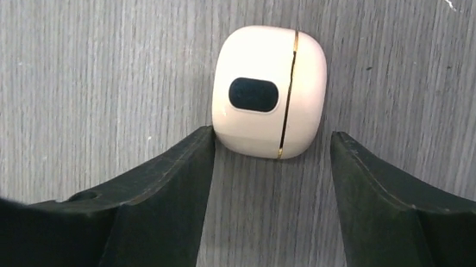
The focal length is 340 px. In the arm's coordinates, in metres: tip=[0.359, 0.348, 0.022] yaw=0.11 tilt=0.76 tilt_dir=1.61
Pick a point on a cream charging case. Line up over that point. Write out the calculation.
Cream charging case: pixel (269, 90)
Spot straight below the gripper: (270, 139)
Gap right in the picture: about -0.002 m
Gap up in the picture: about 0.024 m
Picture right, in the arm's axes = (cos(yaw), sin(yaw)) = (cos(0.11), sin(0.11)) = (0.994, 0.110)
Picture up, in the arm's axes = (-sin(yaw), cos(yaw)) = (-0.110, 0.994)
Move = gap right * picture right + gap up * picture up = -0.002 * (0.994, 0.110) + 0.024 * (-0.110, 0.994) = (-0.005, 0.024) m
Target = tip + move = (0.359, 0.348) + (-0.005, 0.024) = (0.354, 0.372) m
Length of the move = sqrt((-0.005)^2 + 0.024^2) = 0.025 m
Lined up to begin with (within 0.02 m)? 0.025 >= 0.02, so no
